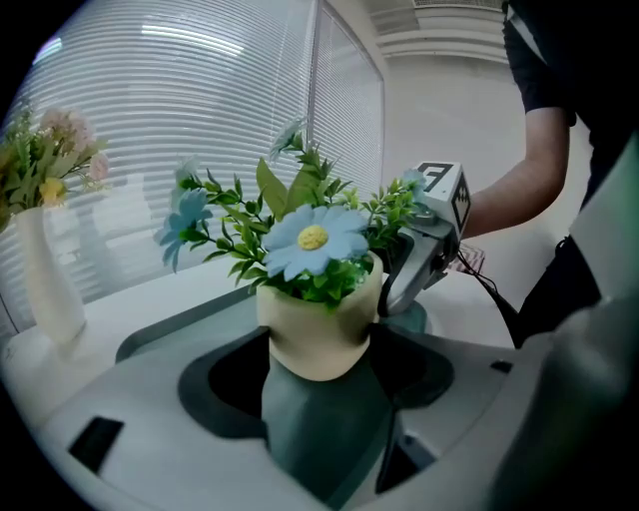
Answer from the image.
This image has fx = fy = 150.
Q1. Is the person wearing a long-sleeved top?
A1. No, the person's sleeve is short.

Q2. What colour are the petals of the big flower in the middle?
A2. Light blue

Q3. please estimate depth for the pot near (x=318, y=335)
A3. Roughly 3.3 inches

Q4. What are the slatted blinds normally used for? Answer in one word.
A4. Shading

